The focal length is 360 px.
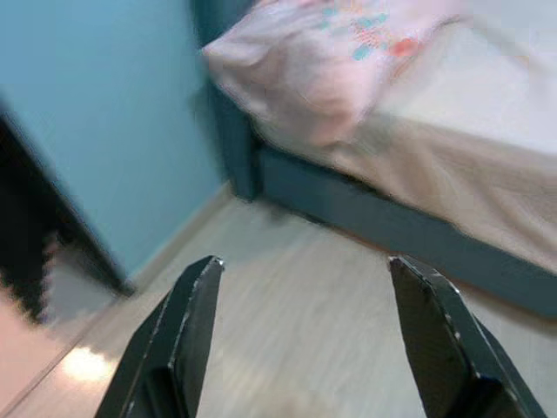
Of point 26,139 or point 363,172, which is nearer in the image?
point 26,139

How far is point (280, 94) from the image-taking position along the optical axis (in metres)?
0.745

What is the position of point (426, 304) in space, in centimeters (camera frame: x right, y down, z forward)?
(3.5, 2.3, 8.5)

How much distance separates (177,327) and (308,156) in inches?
32.82

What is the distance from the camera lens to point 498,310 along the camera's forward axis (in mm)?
878

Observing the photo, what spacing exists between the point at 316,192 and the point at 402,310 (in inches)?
33.90

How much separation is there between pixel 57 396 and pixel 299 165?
805 millimetres

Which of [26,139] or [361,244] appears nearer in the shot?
[26,139]

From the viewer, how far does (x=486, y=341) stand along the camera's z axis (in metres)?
0.071

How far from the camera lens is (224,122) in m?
0.942

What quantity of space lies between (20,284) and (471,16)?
1.361 m

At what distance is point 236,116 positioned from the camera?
2.945ft

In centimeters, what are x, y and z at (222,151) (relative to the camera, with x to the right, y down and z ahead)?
(-17.5, -17.3, 104.9)

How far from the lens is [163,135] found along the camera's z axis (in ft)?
2.777

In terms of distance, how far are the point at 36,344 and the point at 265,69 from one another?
0.903 meters

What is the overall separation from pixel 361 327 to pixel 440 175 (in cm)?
40.7

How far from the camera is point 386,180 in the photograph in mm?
792

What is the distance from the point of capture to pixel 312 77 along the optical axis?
2.216 ft

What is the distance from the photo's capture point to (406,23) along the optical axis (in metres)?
0.729

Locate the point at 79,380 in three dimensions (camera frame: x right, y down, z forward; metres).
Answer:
(-0.489, 0.412, 0.854)

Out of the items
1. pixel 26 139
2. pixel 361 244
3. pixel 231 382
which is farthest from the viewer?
pixel 361 244

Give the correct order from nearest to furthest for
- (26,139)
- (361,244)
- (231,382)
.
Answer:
(26,139) → (231,382) → (361,244)

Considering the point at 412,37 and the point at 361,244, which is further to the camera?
the point at 361,244
